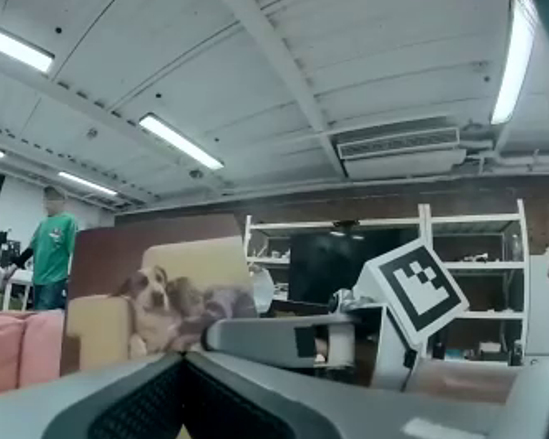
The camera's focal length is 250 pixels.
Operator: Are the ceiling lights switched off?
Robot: No, the ceiling lights are glowing.
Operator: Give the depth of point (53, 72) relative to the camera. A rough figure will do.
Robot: approx. 1.6 m
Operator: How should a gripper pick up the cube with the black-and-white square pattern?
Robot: Grip it gently by two opposite sides, keeping the jaws off the printed pattern so it stays clean and readable.
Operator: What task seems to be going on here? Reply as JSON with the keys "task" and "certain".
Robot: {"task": "possibly handling or moving a cube with a printed marker using a gripper", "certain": false}
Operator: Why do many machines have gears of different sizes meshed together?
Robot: Meshing gears of different sizes lets a machine trade speed for turning force, or the other way round.
